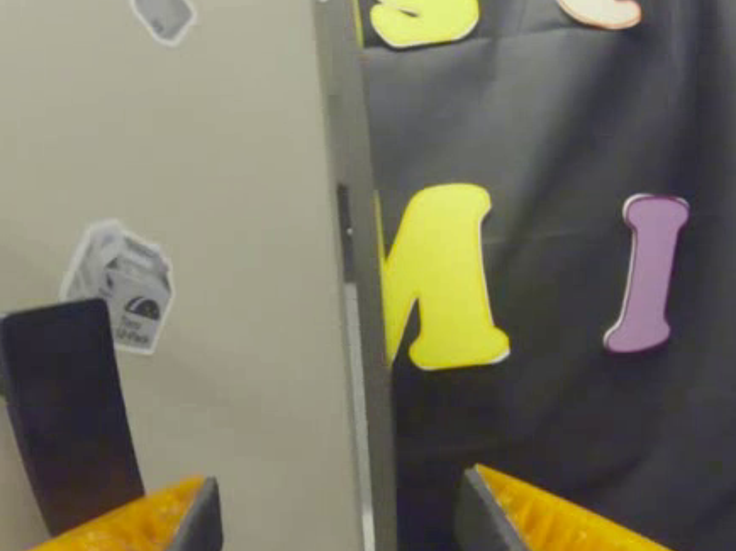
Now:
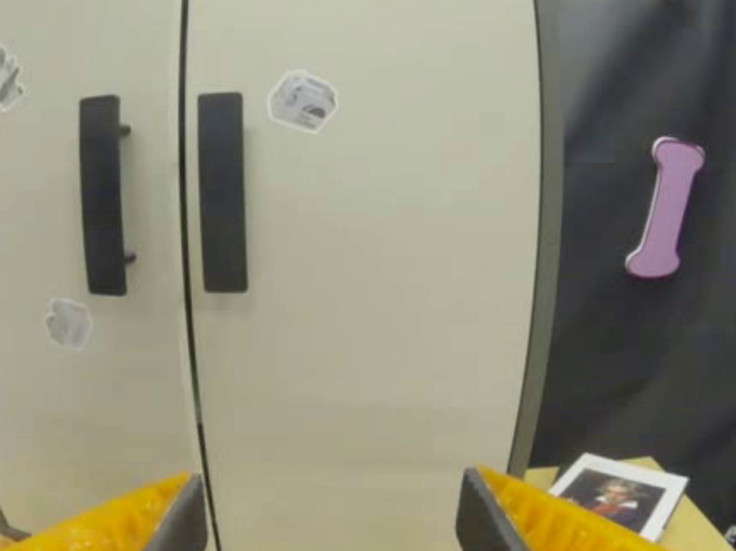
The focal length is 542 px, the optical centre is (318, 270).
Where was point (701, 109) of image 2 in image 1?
[679, 154]
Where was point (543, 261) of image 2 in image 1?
[370, 423]
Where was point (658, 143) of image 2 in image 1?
[631, 202]
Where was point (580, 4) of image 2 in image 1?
[527, 52]
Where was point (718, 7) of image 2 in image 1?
[688, 32]
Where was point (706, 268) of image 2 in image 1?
[700, 332]
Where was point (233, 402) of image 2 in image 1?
hidden
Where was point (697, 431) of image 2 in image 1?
[703, 501]
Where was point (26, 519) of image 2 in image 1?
out of view
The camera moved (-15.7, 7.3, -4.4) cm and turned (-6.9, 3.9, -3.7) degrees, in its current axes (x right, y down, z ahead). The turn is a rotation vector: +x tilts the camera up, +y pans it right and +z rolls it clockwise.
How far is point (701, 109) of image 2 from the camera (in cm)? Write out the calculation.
In image 1: (679, 154)
Lens distortion: too large to triangulate
Depth by eye ≈ 78.9 cm
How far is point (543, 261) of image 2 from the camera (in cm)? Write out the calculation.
In image 1: (370, 423)
Lens distortion: too large to triangulate
Depth by eye ≈ 36.5 cm
